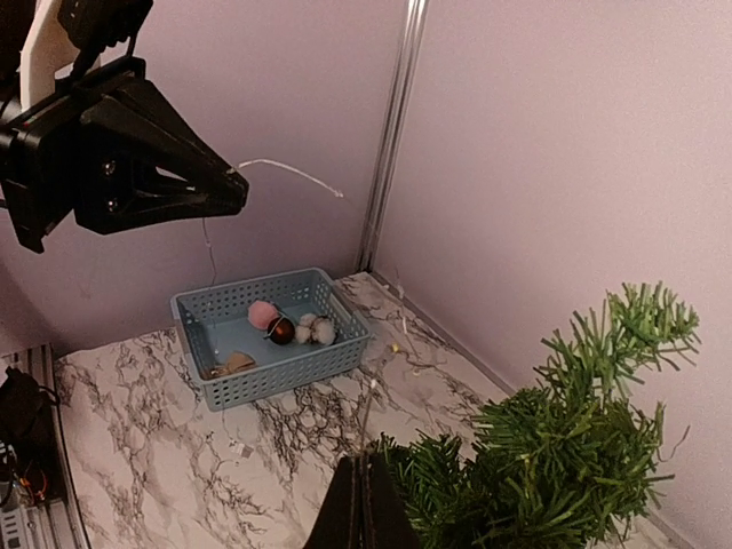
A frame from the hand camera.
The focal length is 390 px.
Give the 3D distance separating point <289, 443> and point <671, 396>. About 587 mm
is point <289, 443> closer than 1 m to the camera Yes
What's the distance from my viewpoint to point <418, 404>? About 630 mm
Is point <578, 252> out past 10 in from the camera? Yes
